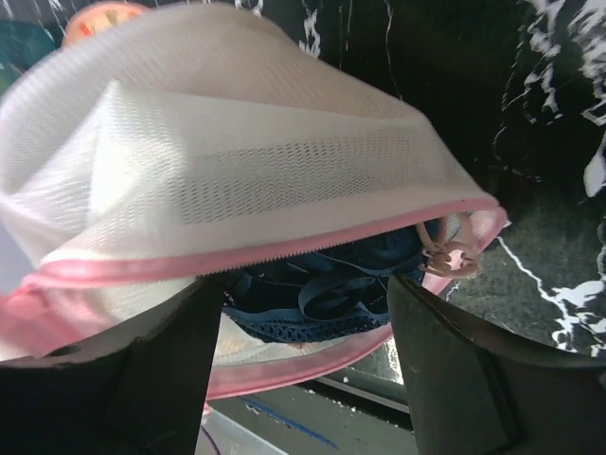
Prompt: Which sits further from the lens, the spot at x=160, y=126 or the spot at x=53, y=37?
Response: The spot at x=53, y=37 is more distant.

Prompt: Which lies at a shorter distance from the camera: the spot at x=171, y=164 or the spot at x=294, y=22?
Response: The spot at x=171, y=164 is the nearer one.

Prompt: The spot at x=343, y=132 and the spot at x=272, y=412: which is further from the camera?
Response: The spot at x=272, y=412 is the more distant one.

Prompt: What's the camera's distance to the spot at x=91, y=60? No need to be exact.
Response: 0.12 meters from the camera.

